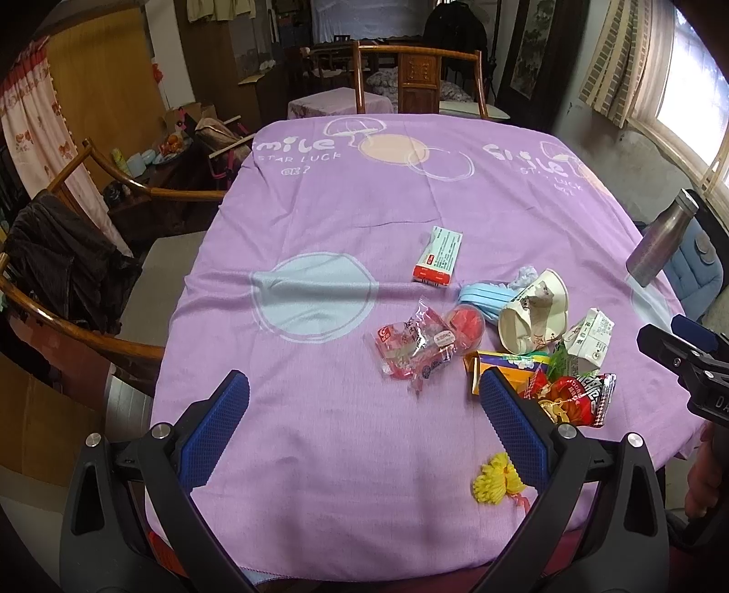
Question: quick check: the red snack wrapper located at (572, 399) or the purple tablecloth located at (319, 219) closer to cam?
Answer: Closer: the red snack wrapper

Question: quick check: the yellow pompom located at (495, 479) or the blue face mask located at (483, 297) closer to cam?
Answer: Closer: the yellow pompom

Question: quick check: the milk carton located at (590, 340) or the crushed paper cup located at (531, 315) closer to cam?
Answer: Closer: the milk carton

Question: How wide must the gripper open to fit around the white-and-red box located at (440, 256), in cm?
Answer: roughly 4.3 cm

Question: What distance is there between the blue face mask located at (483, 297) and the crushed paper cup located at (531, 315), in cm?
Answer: About 6.0 cm apart.

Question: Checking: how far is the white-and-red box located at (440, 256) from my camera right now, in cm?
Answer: Depth: 33.4 cm.

